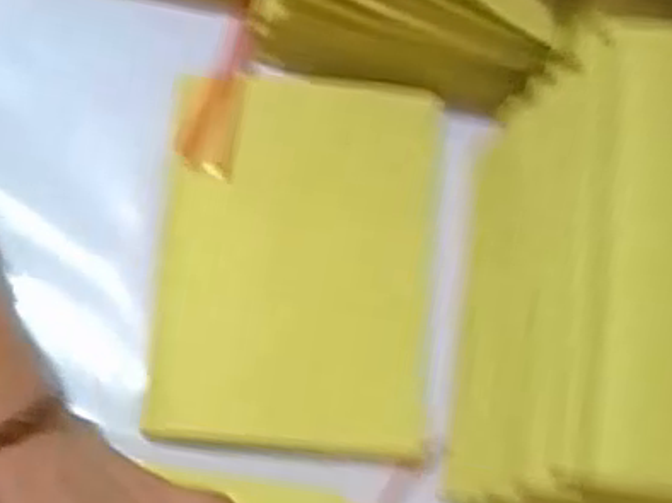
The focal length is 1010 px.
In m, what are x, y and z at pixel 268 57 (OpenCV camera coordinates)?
(-0.032, -0.087, 0.464)

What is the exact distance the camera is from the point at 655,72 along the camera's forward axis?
397 mm

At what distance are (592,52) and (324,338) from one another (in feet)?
0.491

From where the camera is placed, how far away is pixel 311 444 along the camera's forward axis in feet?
1.353

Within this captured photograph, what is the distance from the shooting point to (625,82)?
40.3 cm

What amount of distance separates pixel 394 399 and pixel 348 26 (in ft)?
0.511

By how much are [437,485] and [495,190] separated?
127 mm

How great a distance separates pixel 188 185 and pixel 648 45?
18.3 cm

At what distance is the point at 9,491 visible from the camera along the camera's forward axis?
328 millimetres

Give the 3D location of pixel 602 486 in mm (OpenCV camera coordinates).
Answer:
(107, 97, 428)

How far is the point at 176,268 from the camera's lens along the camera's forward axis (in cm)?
42.5

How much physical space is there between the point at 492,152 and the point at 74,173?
252 millimetres

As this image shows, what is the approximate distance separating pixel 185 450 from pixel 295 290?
8.2cm

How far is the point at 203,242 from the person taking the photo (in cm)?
42.8

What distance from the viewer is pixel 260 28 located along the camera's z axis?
44.2 centimetres

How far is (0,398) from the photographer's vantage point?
0.335m

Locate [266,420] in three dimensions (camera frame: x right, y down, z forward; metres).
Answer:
(-0.029, 0.070, 0.411)

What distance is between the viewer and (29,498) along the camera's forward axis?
33.0 centimetres
